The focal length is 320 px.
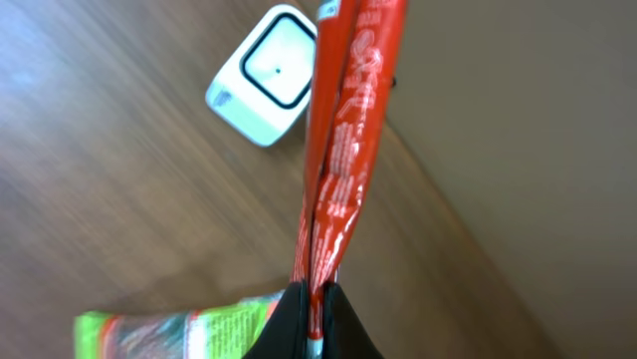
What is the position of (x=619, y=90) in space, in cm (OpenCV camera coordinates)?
(26.5, -7.7, 27.9)

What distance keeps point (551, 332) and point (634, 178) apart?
400 millimetres

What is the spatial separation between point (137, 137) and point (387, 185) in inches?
12.76

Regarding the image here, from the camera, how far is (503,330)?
54.2cm

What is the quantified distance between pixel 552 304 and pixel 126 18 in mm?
727

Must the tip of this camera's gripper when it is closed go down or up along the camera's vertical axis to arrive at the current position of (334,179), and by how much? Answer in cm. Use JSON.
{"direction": "up", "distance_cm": 3.5}

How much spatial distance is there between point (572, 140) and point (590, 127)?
0.070ft

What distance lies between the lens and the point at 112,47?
32.8cm

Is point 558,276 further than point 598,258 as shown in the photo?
Yes

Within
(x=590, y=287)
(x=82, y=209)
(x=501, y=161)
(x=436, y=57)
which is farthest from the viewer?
(x=590, y=287)

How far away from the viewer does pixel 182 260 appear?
329mm

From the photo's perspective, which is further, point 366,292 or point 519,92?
point 366,292

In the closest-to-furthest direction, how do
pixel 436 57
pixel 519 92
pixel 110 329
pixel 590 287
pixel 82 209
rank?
1. pixel 110 329
2. pixel 82 209
3. pixel 519 92
4. pixel 436 57
5. pixel 590 287

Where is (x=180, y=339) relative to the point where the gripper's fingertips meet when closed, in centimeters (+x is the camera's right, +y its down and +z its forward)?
(-11.6, 10.4, 18.1)

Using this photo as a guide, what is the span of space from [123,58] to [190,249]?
21.0cm

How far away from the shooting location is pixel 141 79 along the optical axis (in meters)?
0.337

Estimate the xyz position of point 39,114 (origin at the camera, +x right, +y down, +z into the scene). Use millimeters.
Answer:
(-252, -59, 292)

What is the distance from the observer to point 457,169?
46.6 centimetres

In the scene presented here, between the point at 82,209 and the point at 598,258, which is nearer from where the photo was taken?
the point at 82,209

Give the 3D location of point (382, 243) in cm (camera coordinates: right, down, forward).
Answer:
(9.4, 9.1, 45.0)

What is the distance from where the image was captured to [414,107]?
17.47 inches

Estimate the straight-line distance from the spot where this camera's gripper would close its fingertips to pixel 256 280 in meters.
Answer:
0.285

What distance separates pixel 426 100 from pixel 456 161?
10.1 cm

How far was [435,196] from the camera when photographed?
513mm

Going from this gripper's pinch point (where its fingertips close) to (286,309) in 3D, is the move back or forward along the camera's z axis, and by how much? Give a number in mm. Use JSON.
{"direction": "back", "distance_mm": 21}

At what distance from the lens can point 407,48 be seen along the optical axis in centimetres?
38.9

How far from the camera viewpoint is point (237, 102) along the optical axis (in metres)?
0.330
